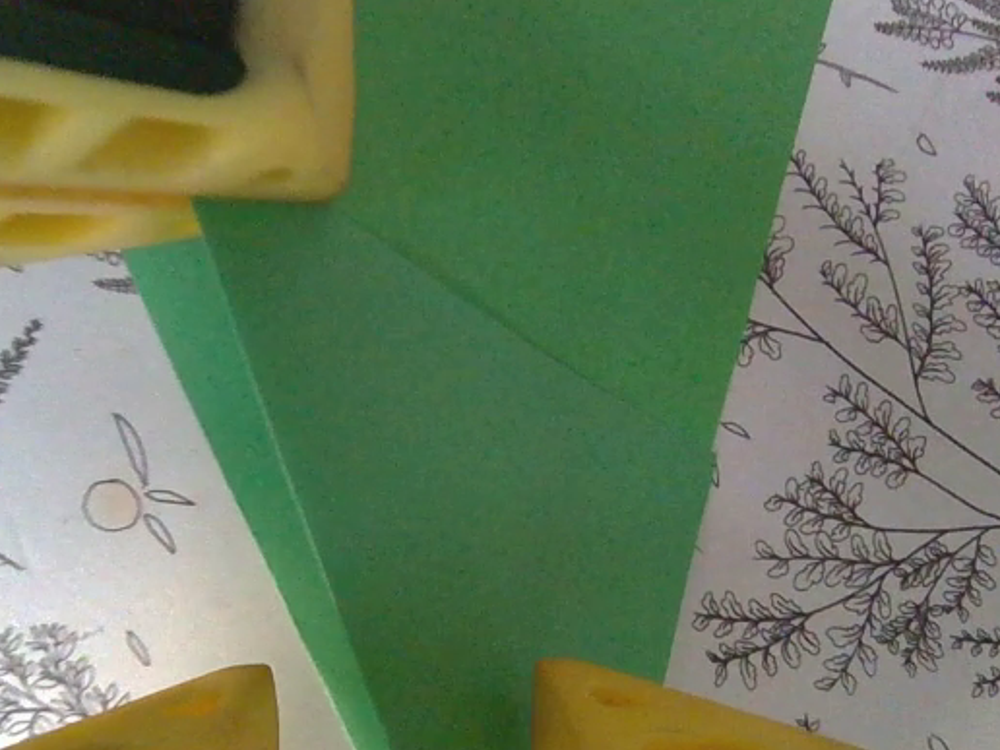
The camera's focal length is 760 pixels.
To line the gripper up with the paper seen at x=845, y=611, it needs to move 69 mm to the right.
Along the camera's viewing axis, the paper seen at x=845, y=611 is 118 mm out.
